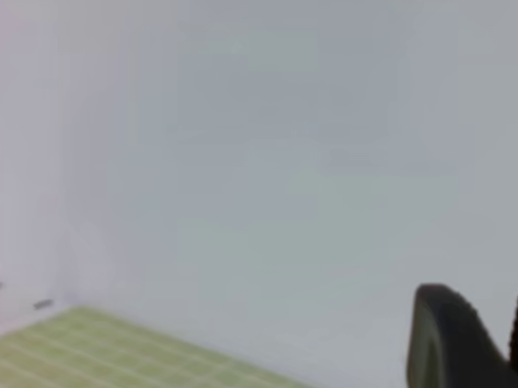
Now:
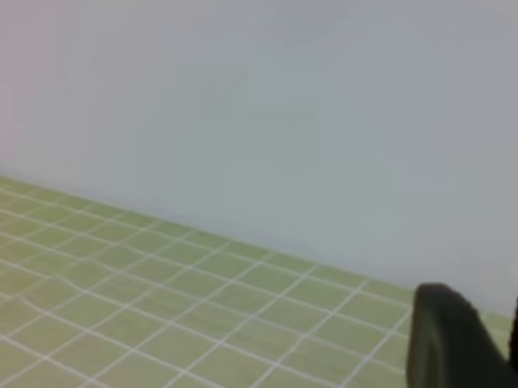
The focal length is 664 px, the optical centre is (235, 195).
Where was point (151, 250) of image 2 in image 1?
[231, 387]
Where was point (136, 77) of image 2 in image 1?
[224, 250]
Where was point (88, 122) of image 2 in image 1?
[181, 279]
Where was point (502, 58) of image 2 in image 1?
[498, 273]
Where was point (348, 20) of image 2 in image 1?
[390, 233]
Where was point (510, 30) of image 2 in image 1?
[503, 255]
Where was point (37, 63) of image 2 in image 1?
[144, 231]
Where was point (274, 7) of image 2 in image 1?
[335, 217]
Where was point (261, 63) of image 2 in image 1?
[323, 253]
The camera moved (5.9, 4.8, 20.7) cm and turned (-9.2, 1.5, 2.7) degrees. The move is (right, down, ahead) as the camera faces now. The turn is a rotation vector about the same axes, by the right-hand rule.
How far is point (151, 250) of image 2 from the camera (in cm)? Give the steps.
Match in image 1: (231, 387)
Lens distortion: small
Without the rotation = (231, 387) rotated by (9.2, -1.5, -2.7) degrees = (220, 276)
Parallax in x = 220 − 151 = 69 px
Pixels from centre = 220 − 235 = -15 px
Depth = (focal length × move right − pixels from centre × move ahead) / parallax = (664 × 5.9 − (-15) × 20.7) / 69 = (3917.6 − (-310.5)) / 69 = 4228.1 / 69 = 61.3 cm
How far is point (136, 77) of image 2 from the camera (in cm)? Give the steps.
Match in image 1: (224, 250)
Lens distortion: small
Without the rotation = (224, 250) rotated by (9.2, -1.5, -2.7) degrees = (207, 144)
Parallax in x = 207 − 136 = 71 px
Pixels from centre = 207 − 235 = -28 px
Depth = (focal length × move right − pixels from centre × move ahead) / parallax = (664 × 5.9 − (-28) × 20.7) / 71 = (3917.6 − (-579.6)) / 71 = 4497.2 / 71 = 63.3 cm
